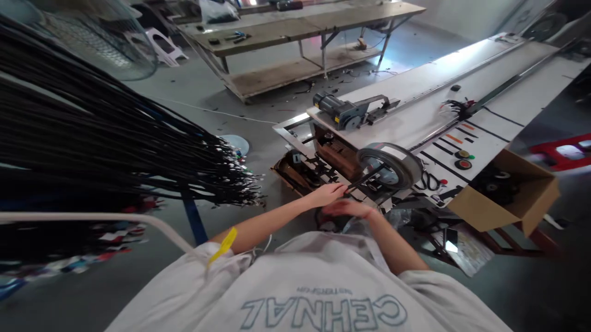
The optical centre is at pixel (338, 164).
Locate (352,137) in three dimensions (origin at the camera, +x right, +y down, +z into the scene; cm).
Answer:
(6.4, -16.0, 65.3)

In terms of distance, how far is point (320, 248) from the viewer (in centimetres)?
38.6

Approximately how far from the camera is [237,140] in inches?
60.70

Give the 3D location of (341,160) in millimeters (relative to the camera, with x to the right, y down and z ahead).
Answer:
(23, -26, 843)

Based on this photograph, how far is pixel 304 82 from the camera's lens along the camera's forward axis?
2111mm

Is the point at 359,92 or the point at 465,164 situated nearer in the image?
the point at 465,164

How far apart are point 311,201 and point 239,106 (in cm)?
223.2

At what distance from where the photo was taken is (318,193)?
0.373 meters

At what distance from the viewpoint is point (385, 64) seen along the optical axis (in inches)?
93.31

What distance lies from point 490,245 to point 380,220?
1.288m

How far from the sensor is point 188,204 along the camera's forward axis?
755 mm

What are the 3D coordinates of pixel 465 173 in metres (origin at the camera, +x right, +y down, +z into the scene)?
(0.540, 0.049, 0.616)

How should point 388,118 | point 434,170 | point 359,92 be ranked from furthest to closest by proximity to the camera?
point 359,92 → point 388,118 → point 434,170

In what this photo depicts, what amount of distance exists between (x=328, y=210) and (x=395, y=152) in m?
0.301

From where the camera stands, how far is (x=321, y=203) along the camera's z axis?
35.0 centimetres

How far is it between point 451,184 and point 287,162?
3.148 ft

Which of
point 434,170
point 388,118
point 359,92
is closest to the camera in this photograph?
point 434,170

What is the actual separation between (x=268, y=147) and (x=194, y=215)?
3.163 ft

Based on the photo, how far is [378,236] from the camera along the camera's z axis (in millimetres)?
362

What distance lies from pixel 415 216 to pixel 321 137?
1.207m

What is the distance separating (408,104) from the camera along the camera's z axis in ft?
2.539
